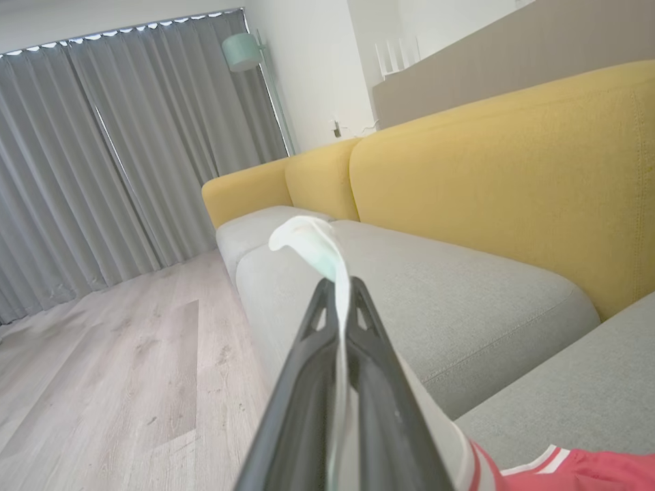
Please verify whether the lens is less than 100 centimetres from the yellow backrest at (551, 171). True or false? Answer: true
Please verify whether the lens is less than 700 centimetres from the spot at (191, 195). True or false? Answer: true
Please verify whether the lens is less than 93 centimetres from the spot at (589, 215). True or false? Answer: true
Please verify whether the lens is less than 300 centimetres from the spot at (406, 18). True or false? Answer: true
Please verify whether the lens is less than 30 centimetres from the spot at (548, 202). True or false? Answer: false
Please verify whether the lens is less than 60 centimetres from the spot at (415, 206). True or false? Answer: false
